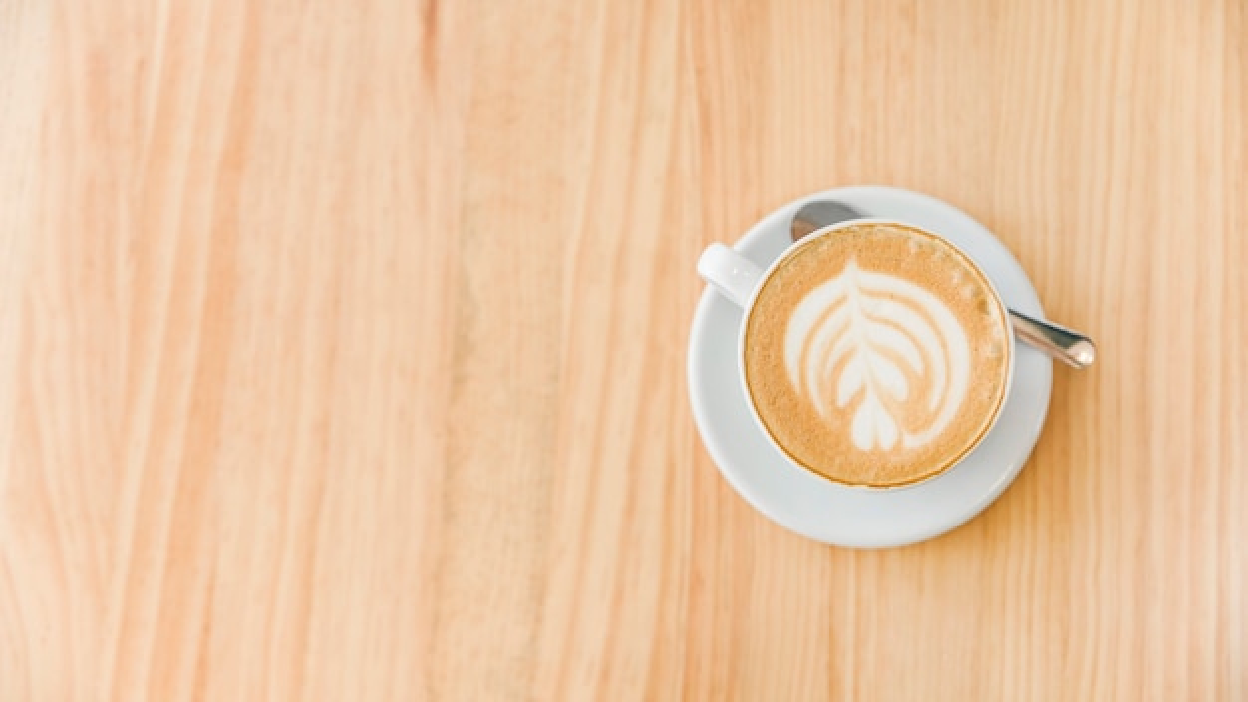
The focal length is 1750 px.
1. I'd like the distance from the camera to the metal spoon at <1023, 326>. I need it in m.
0.679 meters
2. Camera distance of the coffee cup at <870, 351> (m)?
0.669 meters
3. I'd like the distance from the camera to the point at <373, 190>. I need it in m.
0.756 meters
